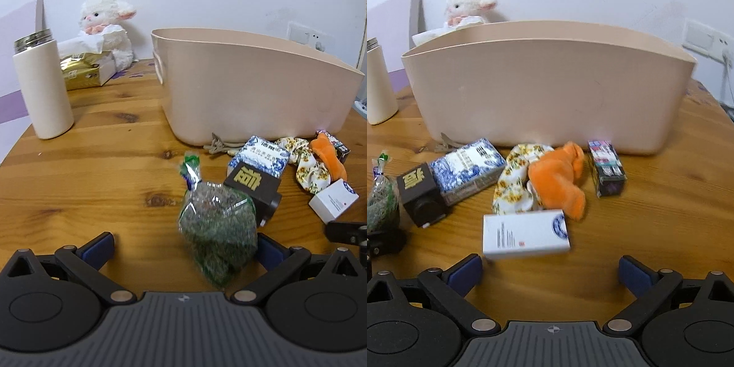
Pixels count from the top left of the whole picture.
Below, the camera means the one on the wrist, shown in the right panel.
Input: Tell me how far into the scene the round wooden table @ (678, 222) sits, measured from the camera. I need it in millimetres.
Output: Estimated at 179 mm.
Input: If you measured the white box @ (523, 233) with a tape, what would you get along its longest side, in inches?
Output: It's about 2.2 in long.
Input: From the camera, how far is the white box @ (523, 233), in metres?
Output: 0.152 m or so.
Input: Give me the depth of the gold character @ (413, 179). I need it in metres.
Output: 0.162 m or so.
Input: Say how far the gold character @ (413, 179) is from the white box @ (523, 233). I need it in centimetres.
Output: It's about 10.2 cm.
